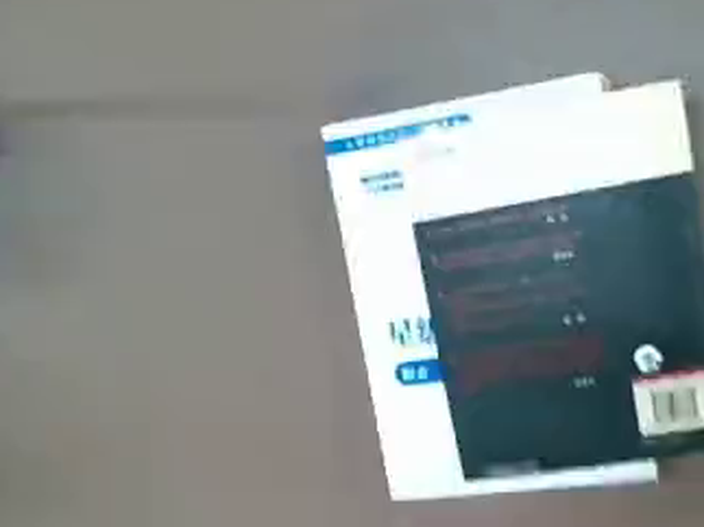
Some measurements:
pixel (437, 523) z distance from camera: 57.2 centimeters
point-to-point distance pixel (301, 29)–pixel (14, 138): 23.9 centimeters
distance from camera to pixel (221, 22): 59.8 centimeters
far object pixel (432, 27) vs pixel (14, 138): pixel (14, 138)
